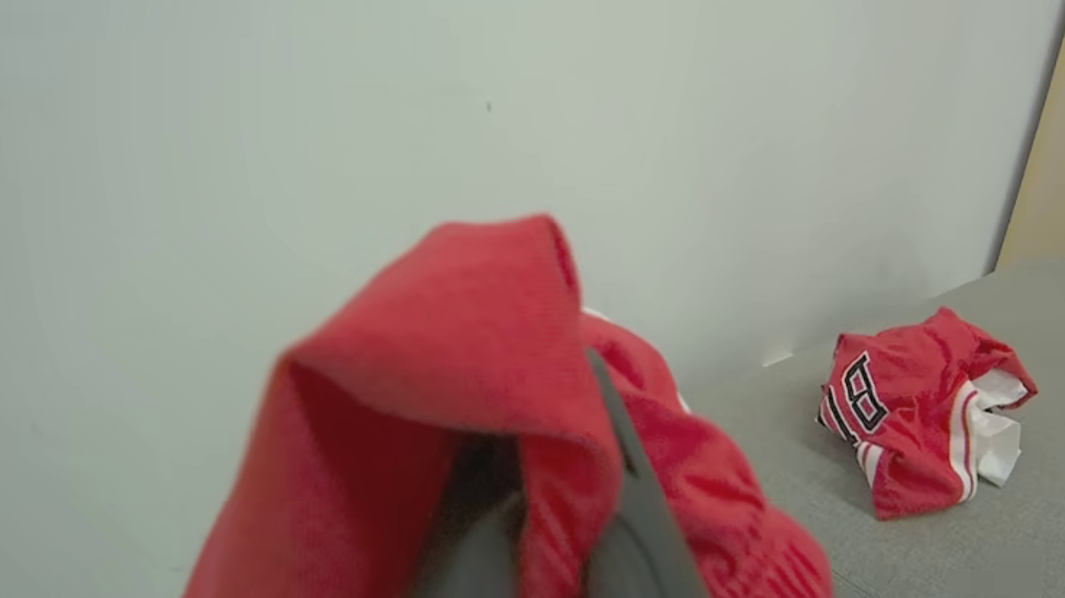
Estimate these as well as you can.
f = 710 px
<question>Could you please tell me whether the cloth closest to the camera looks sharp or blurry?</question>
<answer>The cloth closest to the camera looks somewhat blurry.</answer>
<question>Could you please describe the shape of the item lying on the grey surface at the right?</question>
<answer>It is an irregular, crumpled heap with uneven edges.</answer>
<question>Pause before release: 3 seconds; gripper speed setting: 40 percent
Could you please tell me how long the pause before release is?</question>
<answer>The pause before release is 3 seconds.</answer>
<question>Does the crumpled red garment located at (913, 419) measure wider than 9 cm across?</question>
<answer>yes</answer>
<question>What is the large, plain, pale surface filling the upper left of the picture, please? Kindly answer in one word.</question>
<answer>Wall</answer>
